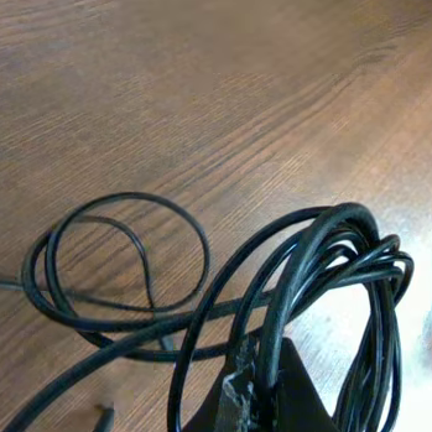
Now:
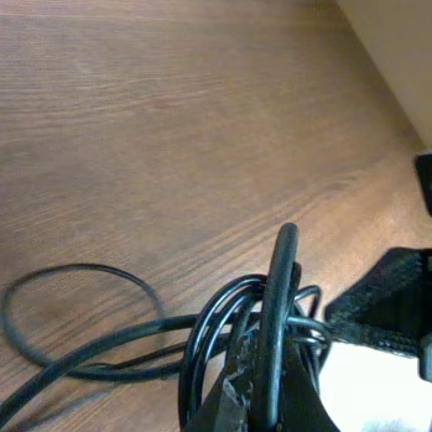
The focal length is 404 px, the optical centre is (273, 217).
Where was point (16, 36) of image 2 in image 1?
out of view
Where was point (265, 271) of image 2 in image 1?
[299, 161]
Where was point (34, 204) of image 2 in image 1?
[25, 119]
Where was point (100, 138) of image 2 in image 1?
[85, 36]
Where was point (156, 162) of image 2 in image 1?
[154, 56]
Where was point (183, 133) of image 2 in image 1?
[181, 18]
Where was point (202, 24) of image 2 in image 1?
out of view
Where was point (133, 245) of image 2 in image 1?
[143, 149]
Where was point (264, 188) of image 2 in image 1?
[285, 70]
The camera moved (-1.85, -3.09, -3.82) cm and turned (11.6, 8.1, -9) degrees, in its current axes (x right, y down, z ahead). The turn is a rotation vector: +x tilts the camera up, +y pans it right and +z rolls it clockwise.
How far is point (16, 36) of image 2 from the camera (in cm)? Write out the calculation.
Match in image 1: out of view, so can't triangulate
Depth by eye ≈ 32.2 cm
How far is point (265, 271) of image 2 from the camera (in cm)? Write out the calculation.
Match in image 1: (299, 161)
Lens distortion: small
Without the rotation = (299, 161) rotated by (-11.6, -8.1, 9) degrees = (244, 243)
Shift in y = 243 − 271 = -28 px
Pixels from centre = 243 − 217 = 26 px
Depth = (focal length × move down − pixels from centre × move ahead) ÷ shift = (404 × (-3.09) − 26 × (-3.82)) ÷ (-28) = (-1248.36 − (-99.32)) ÷ (-28) = -1149.04 ÷ (-28) = 41.0 cm
